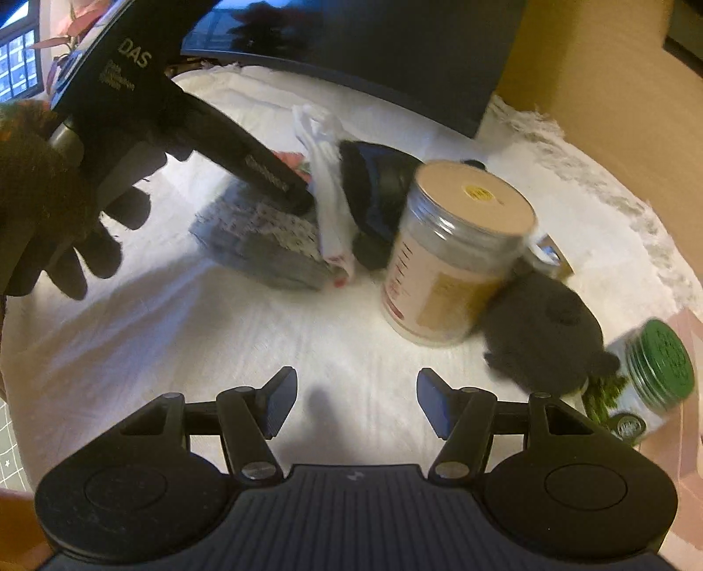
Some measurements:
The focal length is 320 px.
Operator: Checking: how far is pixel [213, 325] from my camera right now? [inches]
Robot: 8.1
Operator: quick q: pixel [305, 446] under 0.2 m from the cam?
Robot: Yes.
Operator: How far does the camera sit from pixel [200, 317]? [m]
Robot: 0.207
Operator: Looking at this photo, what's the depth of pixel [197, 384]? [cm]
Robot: 17.6
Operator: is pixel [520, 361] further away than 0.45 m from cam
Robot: No.
